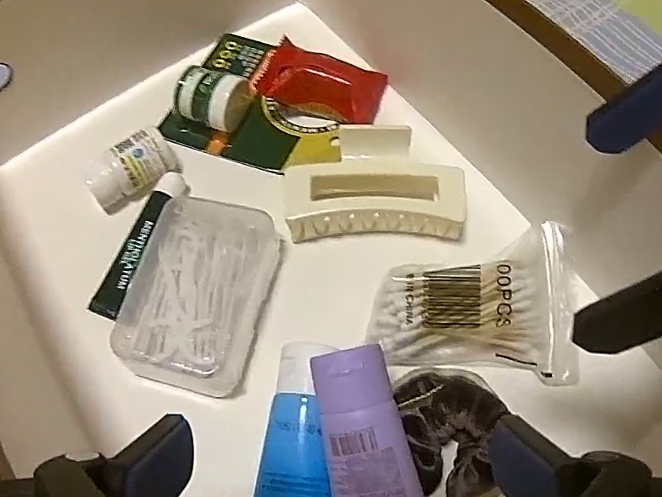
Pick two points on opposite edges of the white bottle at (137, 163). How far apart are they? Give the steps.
Physical size ≈ 4.7 cm
Edges: (93, 195), (167, 143)
Apparent size = √((167 − 93)² + (195 − 143)²) = 90 px
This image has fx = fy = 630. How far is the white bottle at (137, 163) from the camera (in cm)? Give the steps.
Distance from the camera = focal length × physical size ÷ apparent size = 630 × 4.7 ÷ 90 = 32.9 cm
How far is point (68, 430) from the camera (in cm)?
24.0
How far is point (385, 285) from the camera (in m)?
0.267
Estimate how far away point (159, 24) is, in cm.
33.5
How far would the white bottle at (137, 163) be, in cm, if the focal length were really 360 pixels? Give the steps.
Distance from the camera = focal length × physical size ÷ apparent size = 360 × 4.7 ÷ 90 = 18.8 cm
